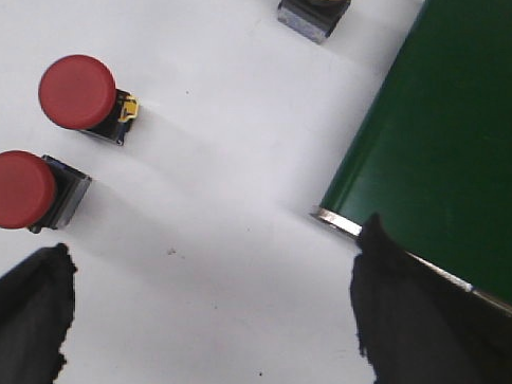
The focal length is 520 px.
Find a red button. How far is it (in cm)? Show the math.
Position in the image: (77, 87)
Opposite edges: (38, 92), (115, 92)
Size in pixels = 115 - 38 = 77 px
True size ≈ 3.8 cm
Distance = focal length * true size / size in pixels = 520 * 3.8 / 77 = 25.7 cm
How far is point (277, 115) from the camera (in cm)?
33.0
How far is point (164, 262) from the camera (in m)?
0.32
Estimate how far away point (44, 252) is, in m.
0.11
